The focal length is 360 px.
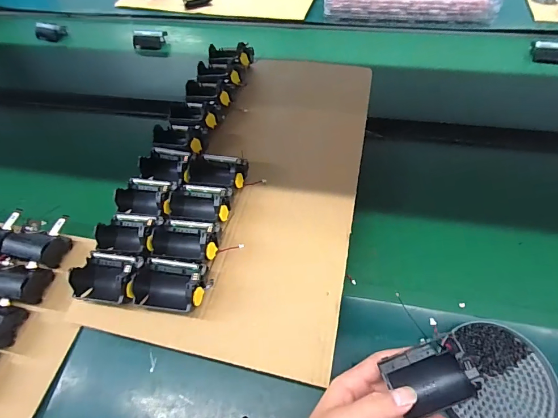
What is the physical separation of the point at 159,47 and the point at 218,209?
1.779 feet

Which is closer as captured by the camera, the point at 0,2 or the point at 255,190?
the point at 255,190

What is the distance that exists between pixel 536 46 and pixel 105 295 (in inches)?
34.41

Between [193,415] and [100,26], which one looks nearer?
[193,415]

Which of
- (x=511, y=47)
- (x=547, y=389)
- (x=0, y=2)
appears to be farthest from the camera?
(x=0, y=2)

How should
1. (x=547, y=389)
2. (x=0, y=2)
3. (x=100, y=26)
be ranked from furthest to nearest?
1. (x=0, y=2)
2. (x=100, y=26)
3. (x=547, y=389)

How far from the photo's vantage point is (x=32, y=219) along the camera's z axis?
49.0 cm

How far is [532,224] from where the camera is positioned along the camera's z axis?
0.497 meters

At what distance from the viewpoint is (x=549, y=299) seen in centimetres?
44.7

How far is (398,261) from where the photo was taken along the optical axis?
47.6cm

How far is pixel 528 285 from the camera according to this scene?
45.9 centimetres

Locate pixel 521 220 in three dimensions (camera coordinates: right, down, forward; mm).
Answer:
(334, 16, 500)

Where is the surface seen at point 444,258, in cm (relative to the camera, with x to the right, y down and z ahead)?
(21.9, 6.5, 47.9)

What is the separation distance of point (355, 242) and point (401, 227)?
7.0 centimetres

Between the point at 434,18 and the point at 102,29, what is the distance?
0.763 m

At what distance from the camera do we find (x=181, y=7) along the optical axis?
87.0 centimetres

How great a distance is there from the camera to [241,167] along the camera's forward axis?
0.471 metres

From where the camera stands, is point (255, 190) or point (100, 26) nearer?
point (255, 190)

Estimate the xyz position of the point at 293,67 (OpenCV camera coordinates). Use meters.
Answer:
(0.026, -0.255, 0.639)

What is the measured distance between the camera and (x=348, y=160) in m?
0.515

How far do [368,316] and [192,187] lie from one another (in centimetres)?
27.2

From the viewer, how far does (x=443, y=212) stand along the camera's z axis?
0.511m

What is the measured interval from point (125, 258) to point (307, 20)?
2.236 ft
